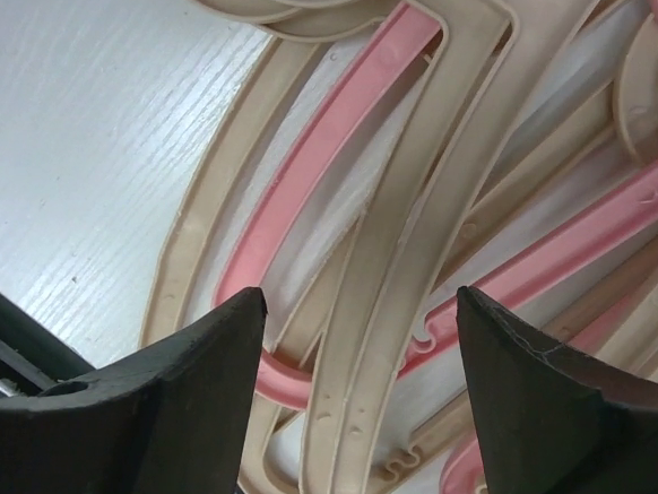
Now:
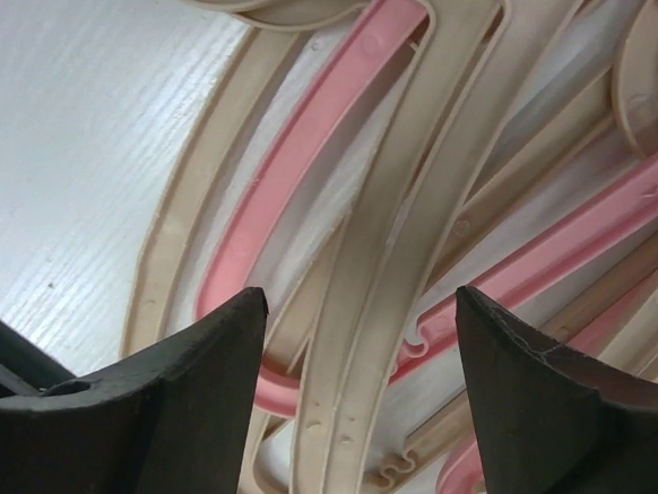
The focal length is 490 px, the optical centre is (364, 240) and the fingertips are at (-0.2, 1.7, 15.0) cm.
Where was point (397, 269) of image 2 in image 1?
[408, 267]
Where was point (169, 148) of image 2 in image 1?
[192, 150]
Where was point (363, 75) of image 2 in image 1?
[379, 84]
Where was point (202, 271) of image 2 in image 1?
[221, 268]
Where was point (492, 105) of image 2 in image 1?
[500, 113]
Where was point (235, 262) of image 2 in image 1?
[253, 259]
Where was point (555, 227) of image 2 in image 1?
[558, 230]
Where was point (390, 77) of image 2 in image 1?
[404, 87]
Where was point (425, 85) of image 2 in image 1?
[438, 93]
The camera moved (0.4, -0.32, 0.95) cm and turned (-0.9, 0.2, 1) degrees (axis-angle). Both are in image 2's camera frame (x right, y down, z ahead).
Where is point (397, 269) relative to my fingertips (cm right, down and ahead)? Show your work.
Match in image 1: (408, 267)
Lens distortion: small
Without the rotation = (408, 267) rotated by (0.9, -0.2, -1) degrees = (407, 259)
Parallax in x = 407 - 397 = 10 px
Pixels from centre = 407 - 364 = 43 px
Depth = (focal length · move right - pixels from centre · move ahead) / parallax = (490 · 0.4 - 43 · 0.95) / 10 = (196 - 40.85) / 10 = 155.15 / 10 = 15.5 cm
Right of the camera = (x - centre x) · depth / focal length = (397 - 364) · 15.5 / 490 = 1.0 cm
Down from the camera = (y - centre y) · depth / focal length = (269 - 240) · 15.5 / 490 = 0.9 cm
Offset = (right, down, depth) - fingertips = (1.0, 0.9, 15.5) - (-0.2, 1.7, 15.0) = (1.2, -0.8, 0.5) cm
Between the fingers? maybe
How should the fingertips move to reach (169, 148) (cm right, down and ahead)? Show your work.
Match in image 1: (192, 150)
Lens distortion: small
Without the rotation = (192, 150) rotated by (0.9, -0.2, -1) degrees = (188, 145)
Parallax in x = 188 - 169 = 19 px
Pixels from centre = 188 - 364 = -176 px
Depth = (focal length · move right - pixels from centre · move ahead) / parallax = (490 · 0.4 - (-176) · 0.95) / 19 = (196 - (-167.2)) / 19 = 363.2 / 19 = 19.1 cm
Right of the camera = (x - centre x) · depth / focal length = (169 - 364) · 19.1 / 490 = -7.6 cm
Down from the camera = (y - centre y) · depth / focal length = (148 - 240) · 19.1 / 490 = -3.6 cm
Offset = (right, down, depth) - fingertips = (-7.6, -3.6, 19.1) - (-0.2, 1.7, 15.0) = (-7.4, -5.3, 4.1) cm
Between the fingers? no
